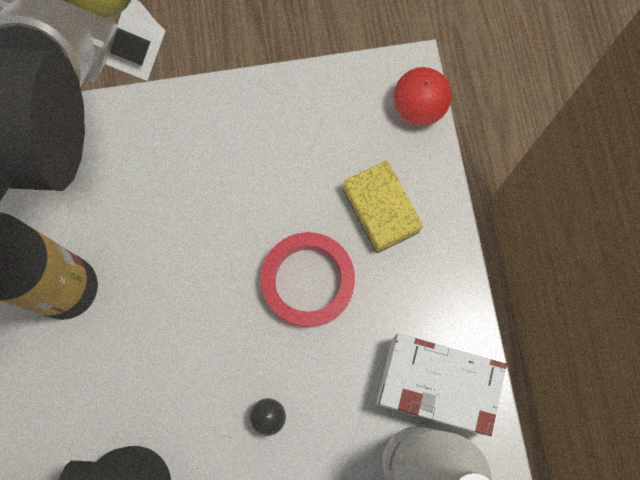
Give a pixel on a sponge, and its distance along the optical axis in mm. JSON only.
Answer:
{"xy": [382, 206], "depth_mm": 790}

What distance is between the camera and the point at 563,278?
51.94 inches

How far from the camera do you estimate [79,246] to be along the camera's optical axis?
0.815 metres

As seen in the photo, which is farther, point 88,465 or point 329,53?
point 329,53

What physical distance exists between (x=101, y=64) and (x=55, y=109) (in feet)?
0.432

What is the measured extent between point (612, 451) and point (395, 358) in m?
0.704

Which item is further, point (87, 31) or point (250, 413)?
point (250, 413)

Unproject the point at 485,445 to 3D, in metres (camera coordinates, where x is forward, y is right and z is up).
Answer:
(0.758, 0.182, -0.226)

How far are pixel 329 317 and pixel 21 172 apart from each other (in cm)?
49.7

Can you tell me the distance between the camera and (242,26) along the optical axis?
186.3cm

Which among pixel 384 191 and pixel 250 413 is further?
pixel 384 191

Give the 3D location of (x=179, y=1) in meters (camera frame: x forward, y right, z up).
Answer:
(1.882, -0.383, 0.650)

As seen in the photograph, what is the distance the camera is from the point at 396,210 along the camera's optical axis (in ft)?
2.588

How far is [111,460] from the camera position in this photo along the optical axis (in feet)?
2.375

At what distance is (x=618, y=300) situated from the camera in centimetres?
109.9

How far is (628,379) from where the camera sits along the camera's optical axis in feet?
3.633

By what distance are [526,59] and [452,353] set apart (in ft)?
4.355

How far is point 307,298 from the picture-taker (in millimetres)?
798
